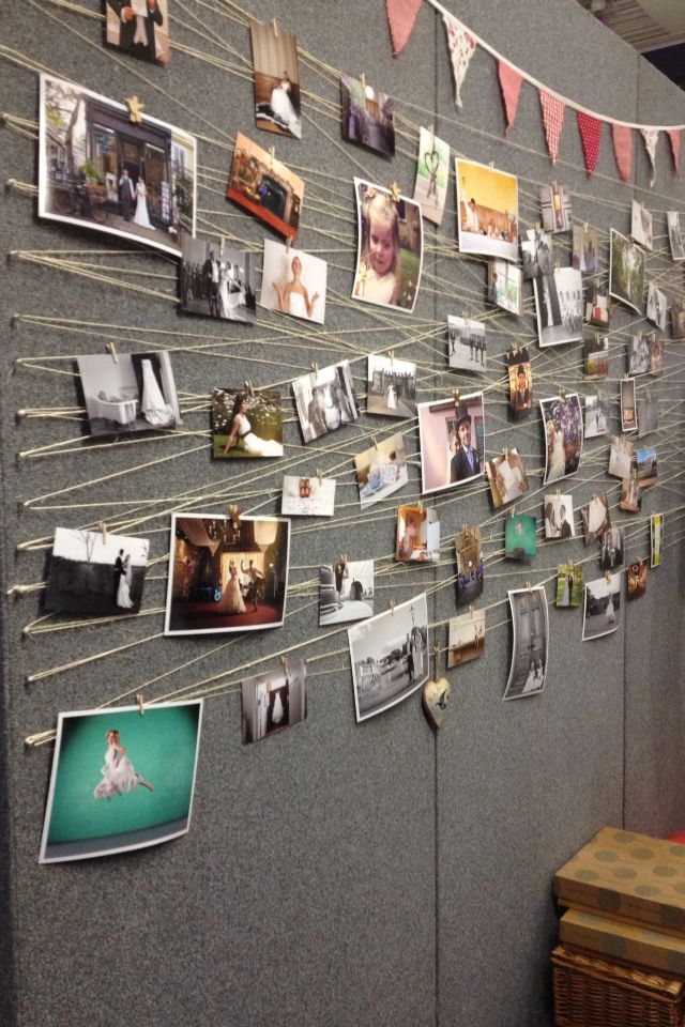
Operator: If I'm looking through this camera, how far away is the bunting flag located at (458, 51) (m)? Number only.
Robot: 2.74
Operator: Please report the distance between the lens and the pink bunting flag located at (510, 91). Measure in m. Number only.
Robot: 2.91
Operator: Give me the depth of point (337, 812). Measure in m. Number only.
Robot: 2.52
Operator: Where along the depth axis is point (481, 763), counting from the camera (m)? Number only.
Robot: 2.95
